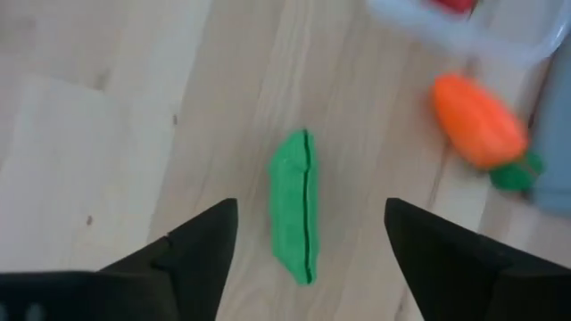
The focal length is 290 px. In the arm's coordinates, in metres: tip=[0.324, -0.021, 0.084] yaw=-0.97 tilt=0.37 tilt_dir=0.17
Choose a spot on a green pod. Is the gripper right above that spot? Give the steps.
Green pod: pixel (294, 206)
Where the gripper would land: (285, 191)
Offset right in the image ≈ 0.005 m
Offset up in the image ≈ -0.009 m
Image right, in the arm's axes = (cos(yaw), sin(yaw)) = (cos(-0.97), sin(-0.97)) = (0.565, -0.825)
Image up, in the arm's axes = (-sin(yaw), cos(yaw)) = (0.825, 0.565)
Move = offset right × image right + offset up × image up = 0.005 × (0.565, -0.825) + (-0.009) × (0.825, 0.565) = (-0.005, -0.009) m
Target = tip + move = (0.324, -0.021) + (-0.005, -0.009) = (0.319, -0.030) m
Length of the move = √((-0.005)² + (-0.009)²) = 0.010 m
Lined up (within 0.02 m)? 0.010 < 0.02, so yes
